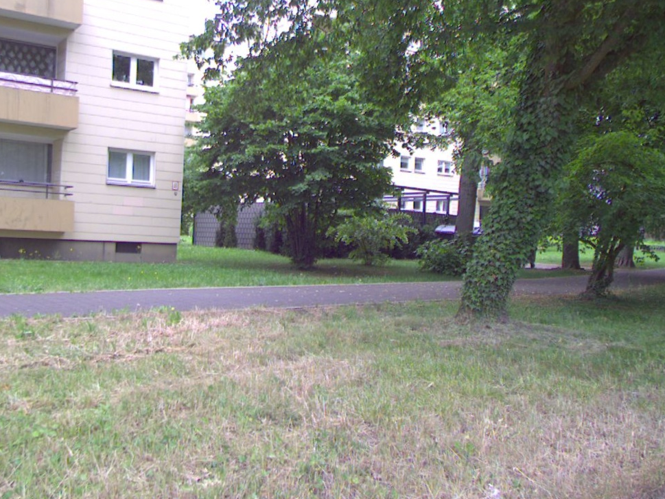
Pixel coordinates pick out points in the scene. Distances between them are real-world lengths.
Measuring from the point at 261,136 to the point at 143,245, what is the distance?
4488mm

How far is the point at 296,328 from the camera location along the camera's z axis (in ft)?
25.0

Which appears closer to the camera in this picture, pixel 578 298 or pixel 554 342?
pixel 554 342

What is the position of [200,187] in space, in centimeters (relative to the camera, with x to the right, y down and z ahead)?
(-403, -184, 2051)

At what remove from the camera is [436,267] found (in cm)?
2034

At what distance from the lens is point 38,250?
17059 millimetres

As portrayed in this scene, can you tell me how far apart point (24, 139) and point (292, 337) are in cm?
1371

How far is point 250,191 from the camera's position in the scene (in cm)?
1803

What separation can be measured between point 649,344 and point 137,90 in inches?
581

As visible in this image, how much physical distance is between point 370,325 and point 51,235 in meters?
11.9

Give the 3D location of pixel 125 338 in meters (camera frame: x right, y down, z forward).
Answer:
(-2.12, 0.88, 6.77)

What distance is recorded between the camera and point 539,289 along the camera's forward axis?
51.0ft

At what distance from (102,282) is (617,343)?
315 inches

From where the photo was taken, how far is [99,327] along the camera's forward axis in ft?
23.0

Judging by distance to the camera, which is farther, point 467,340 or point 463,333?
point 463,333

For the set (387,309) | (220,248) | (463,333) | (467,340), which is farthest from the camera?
(220,248)

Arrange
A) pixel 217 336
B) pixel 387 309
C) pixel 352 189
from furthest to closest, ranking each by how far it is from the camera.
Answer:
pixel 352 189
pixel 387 309
pixel 217 336

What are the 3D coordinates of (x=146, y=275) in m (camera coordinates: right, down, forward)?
(-3.87, 0.53, 13.80)

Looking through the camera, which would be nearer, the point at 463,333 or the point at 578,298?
the point at 463,333

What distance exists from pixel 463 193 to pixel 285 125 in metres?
6.37

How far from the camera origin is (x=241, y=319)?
8.49 metres

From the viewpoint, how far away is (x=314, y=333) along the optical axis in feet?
24.1

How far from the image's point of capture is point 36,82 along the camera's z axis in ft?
53.4
